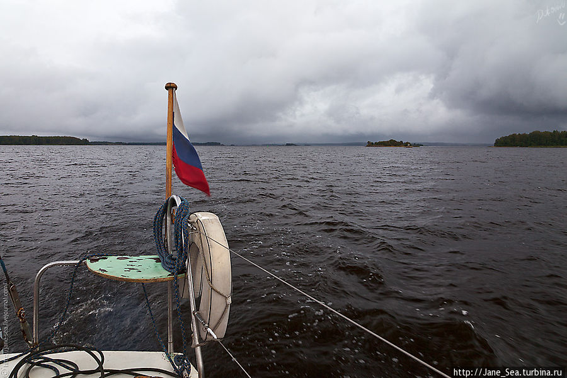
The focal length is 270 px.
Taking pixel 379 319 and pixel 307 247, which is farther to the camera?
pixel 307 247

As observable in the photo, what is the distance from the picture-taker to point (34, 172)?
29.7m

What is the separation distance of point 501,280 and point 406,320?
3350 mm

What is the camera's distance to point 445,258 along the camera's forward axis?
7.76 meters

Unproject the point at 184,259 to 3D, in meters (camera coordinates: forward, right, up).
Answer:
(3.15, -1.16, -0.83)

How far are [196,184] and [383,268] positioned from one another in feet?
17.3

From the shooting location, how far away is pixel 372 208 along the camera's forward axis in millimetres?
14070

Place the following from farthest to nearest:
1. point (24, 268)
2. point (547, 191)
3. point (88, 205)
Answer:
point (547, 191) → point (88, 205) → point (24, 268)

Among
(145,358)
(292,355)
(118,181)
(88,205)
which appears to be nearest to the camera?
(145,358)

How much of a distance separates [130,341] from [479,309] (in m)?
6.59

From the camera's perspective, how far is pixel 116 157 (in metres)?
68.5

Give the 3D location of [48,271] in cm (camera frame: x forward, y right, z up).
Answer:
(697, -607, -213)

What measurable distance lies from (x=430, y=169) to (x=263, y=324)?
3743 centimetres

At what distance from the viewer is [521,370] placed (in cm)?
400

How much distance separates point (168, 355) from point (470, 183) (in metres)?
26.6

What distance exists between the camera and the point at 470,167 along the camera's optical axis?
3788cm

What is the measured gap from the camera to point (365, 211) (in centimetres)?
1352

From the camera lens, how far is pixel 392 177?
90.1 feet

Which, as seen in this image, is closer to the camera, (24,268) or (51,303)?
(51,303)

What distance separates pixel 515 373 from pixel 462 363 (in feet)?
2.27

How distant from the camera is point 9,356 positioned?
2.76m

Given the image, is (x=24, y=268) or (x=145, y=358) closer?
(x=145, y=358)

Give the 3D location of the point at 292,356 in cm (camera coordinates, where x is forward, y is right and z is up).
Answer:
(429, 14, -266)
